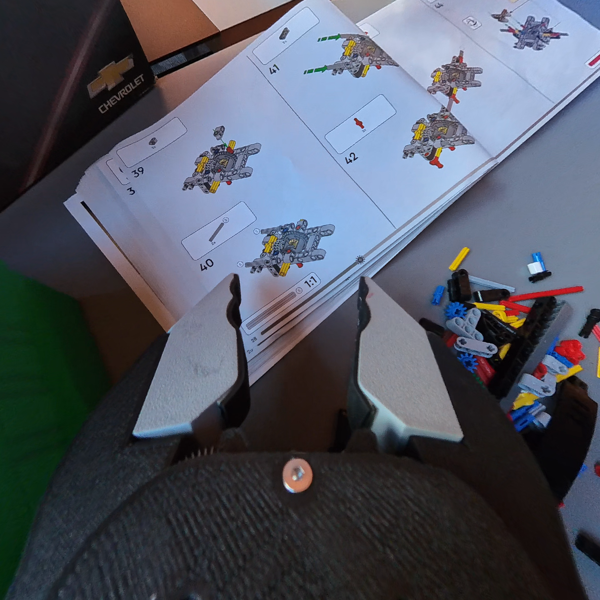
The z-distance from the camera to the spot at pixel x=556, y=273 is 200 mm.
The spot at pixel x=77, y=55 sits 165 mm from the camera.
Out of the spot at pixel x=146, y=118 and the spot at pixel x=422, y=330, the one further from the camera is the spot at pixel x=146, y=118.
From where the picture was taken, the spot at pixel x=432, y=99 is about 193 mm away.
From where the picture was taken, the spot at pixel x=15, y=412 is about 88 mm away.
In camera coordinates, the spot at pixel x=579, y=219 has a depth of 214 mm.
